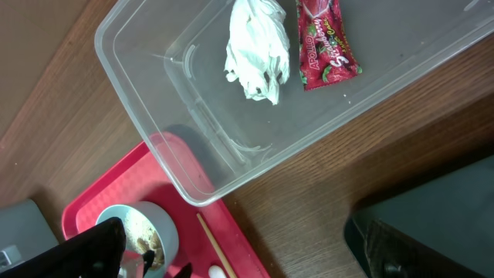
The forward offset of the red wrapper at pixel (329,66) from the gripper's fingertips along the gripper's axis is 172 mm.
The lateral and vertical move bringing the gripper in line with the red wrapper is 80 mm right and 35 mm up.
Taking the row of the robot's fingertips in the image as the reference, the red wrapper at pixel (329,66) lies above it.
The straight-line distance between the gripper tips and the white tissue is 193 mm.
